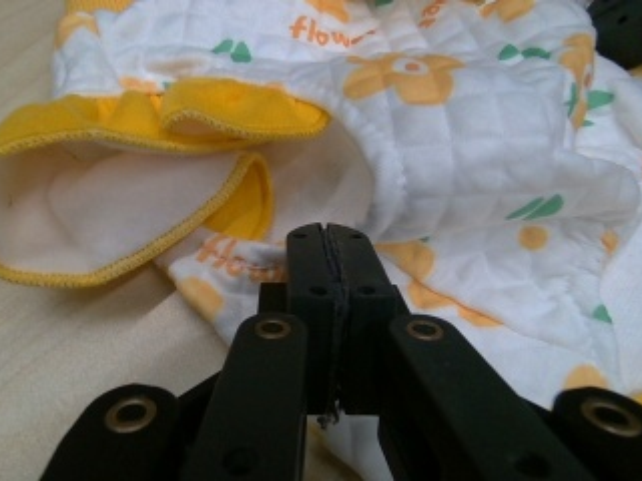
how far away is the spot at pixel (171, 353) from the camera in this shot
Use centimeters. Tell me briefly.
Approximately 10.2 cm.
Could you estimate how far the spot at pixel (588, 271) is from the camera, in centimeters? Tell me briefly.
I'd say 10.3 cm.
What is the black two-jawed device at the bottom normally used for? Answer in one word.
Gripping
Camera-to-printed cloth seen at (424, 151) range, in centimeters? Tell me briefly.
Somewhere near 8.8 cm.
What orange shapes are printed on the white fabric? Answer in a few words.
Orange flowers
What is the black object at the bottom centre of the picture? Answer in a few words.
A robot gripper
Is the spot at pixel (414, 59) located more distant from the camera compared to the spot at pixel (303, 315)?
Yes.
